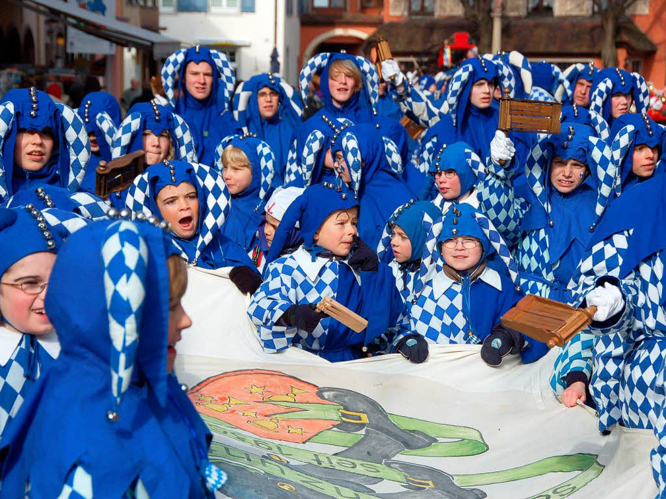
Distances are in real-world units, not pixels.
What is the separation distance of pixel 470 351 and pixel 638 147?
2.11 metres

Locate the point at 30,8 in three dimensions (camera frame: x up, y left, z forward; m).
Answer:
(4.23, 5.31, 16.47)

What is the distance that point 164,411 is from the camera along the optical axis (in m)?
2.30

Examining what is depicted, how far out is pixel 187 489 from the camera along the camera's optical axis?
2.24 meters

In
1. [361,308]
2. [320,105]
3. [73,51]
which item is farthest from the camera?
[73,51]

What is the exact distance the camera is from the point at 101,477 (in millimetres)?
2088

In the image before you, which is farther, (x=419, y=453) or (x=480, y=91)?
(x=480, y=91)

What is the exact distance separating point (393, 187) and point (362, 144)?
374 mm

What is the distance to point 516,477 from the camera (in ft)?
11.2

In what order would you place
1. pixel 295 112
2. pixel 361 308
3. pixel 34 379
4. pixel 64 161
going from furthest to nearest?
1. pixel 295 112
2. pixel 64 161
3. pixel 361 308
4. pixel 34 379

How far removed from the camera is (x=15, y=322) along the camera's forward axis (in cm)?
287

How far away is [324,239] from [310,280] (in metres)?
0.20

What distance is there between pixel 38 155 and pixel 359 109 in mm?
3174

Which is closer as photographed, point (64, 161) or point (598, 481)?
point (598, 481)

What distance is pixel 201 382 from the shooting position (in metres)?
4.14

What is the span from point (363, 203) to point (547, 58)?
30.4 meters

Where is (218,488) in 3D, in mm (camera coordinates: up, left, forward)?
(-630, 302, 2463)

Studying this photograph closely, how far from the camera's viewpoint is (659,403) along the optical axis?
3316 mm

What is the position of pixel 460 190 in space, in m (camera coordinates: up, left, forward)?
(0.38, -0.82, 5.99)

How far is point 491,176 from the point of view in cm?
569

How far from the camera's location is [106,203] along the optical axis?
4594 millimetres

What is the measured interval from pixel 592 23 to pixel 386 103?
26990mm
